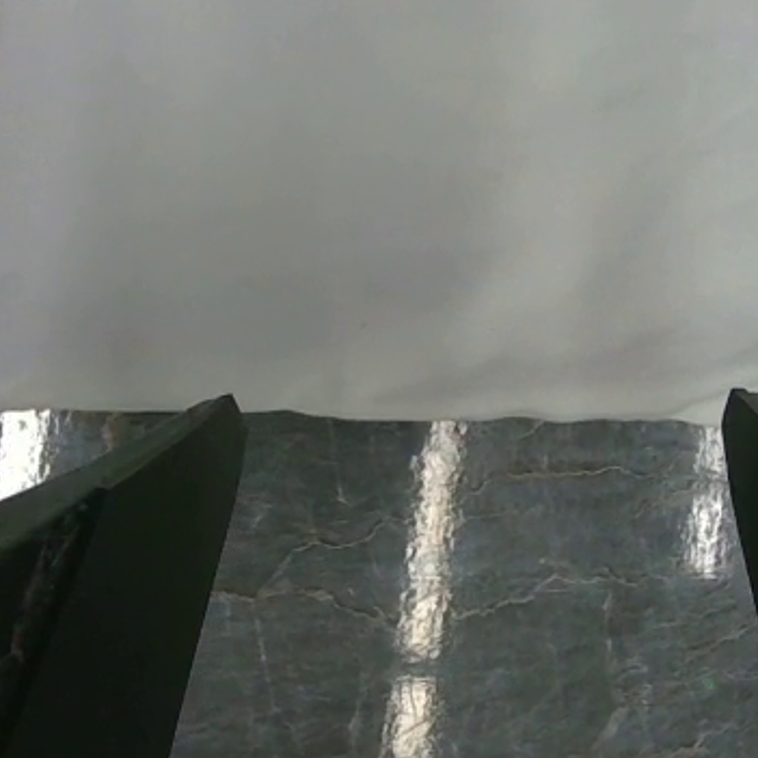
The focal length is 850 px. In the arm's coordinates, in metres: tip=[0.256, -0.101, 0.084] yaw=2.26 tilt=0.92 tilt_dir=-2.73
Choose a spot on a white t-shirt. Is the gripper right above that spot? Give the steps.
White t-shirt: at (320, 102)
Spot straight below the gripper: (386, 383)
Offset right in the image ≈ -0.017 m
Offset up in the image ≈ 0.071 m
Image right, in the arm's axes = (cos(yaw), sin(yaw)) = (cos(2.26), sin(2.26)) = (-0.636, 0.772)
Image up, in the arm's axes = (-sin(yaw), cos(yaw)) = (-0.772, -0.636)
Move = offset right · image right + offset up · image up = -0.017 · (-0.636, 0.772) + 0.071 · (-0.772, -0.636) = (-0.044, -0.058) m
Goal = tip + move = (0.256, -0.101) + (-0.044, -0.058) = (0.212, -0.159) m
Distance to move = √((-0.044)² + (-0.058)²) = 0.073 m
Lined up (within 0.02 m)? 0.073 ≥ 0.02, so no
